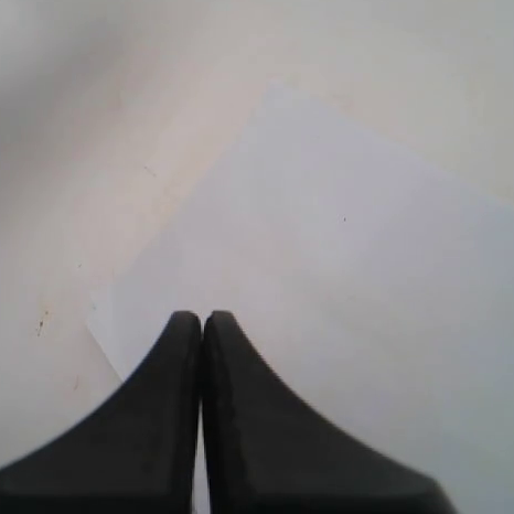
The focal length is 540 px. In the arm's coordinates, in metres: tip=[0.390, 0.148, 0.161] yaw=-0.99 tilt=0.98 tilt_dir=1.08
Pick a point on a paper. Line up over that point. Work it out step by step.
Paper: pixel (372, 282)
Spot straight below the gripper: (419, 447)
Offset right in the image ~ -0.012 m
Offset up in the image ~ 0.087 m
Image right, in the arm's axes = (cos(yaw), sin(yaw)) = (cos(-0.99), sin(-0.99)) = (0.549, -0.836)
Image up, in the arm's axes = (-sin(yaw), cos(yaw)) = (0.836, 0.549)
Move = offset right * image right + offset up * image up = -0.012 * (0.549, -0.836) + 0.087 * (0.836, 0.549) = (0.066, 0.058) m
Target = tip + move = (0.390, 0.148) + (0.066, 0.058) = (0.456, 0.206) m
Length of the move = sqrt(0.066**2 + 0.058**2) = 0.088 m
Lined up before moving (within 0.02 m)? 0.088 >= 0.02, so no
